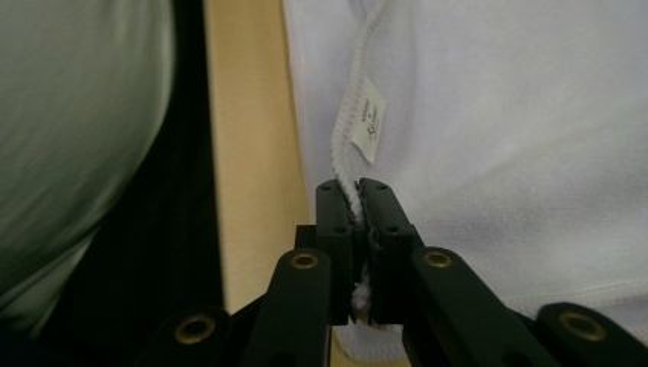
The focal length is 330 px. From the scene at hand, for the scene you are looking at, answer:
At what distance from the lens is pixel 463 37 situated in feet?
0.62

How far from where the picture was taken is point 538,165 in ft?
0.54

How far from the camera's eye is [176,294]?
0.740 ft

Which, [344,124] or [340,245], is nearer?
[340,245]

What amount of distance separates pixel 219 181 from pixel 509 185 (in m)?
0.14

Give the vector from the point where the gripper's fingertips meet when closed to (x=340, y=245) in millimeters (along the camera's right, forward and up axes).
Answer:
(-5, -29, -9)

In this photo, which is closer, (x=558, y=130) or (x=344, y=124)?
(x=344, y=124)

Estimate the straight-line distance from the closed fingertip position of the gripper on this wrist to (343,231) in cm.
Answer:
2.6

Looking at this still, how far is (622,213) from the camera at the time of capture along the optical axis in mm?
153

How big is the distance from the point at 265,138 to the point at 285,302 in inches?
4.78

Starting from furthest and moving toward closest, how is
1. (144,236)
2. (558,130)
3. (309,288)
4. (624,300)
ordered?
(144,236) → (558,130) → (624,300) → (309,288)

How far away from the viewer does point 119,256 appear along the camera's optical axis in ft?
0.76

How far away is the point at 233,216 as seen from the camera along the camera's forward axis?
0.16 meters

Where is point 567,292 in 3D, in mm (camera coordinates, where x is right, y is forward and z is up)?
(102, 138, -46)

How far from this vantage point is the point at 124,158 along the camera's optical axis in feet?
0.75

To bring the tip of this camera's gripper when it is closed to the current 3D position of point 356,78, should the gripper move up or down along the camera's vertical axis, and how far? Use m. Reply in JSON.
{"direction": "up", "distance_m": 0.058}

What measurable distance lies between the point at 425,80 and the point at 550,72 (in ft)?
0.23

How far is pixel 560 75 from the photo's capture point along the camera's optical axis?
182mm

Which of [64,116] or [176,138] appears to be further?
[176,138]

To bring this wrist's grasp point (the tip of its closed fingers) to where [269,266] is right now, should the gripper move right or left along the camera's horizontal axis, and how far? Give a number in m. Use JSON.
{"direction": "left", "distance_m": 0.032}

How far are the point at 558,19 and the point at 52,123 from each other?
294 mm

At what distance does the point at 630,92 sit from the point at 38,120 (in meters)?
0.32

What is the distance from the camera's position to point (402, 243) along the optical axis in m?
0.08

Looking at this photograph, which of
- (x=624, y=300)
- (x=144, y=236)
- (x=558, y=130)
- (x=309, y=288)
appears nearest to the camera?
(x=309, y=288)

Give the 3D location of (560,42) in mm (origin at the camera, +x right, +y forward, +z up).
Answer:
(136, 189, 81)

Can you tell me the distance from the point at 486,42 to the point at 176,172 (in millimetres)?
227

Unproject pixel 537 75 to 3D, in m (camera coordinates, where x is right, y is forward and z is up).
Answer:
(0.118, 0.183, 0.060)
